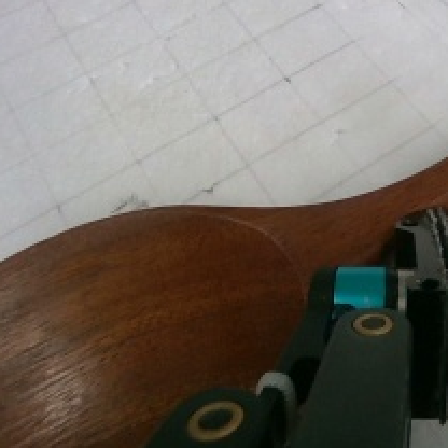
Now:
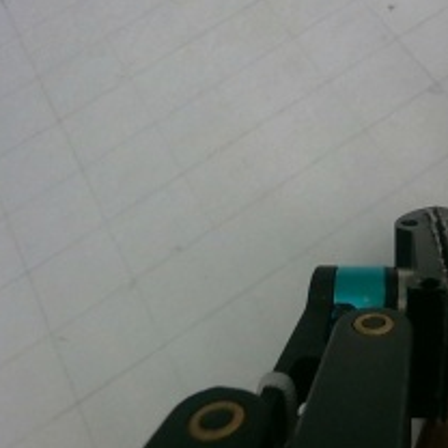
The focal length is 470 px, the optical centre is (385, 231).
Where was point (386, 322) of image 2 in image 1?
on the gripper
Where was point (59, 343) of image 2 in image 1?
out of view
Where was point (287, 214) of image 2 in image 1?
out of view
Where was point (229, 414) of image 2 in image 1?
on the gripper
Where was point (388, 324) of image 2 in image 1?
on the gripper
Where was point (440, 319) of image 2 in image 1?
on the gripper
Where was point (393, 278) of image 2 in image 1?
on the gripper
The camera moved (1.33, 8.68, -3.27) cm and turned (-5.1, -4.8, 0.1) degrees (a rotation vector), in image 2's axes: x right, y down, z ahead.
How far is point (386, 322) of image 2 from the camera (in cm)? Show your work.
Match in image 1: it moves with the camera, so can't triangulate
Depth by eye ≈ 6.7 cm
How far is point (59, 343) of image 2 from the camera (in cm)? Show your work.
Match in image 1: out of view, so can't triangulate
Depth by eye ≈ 11.6 cm
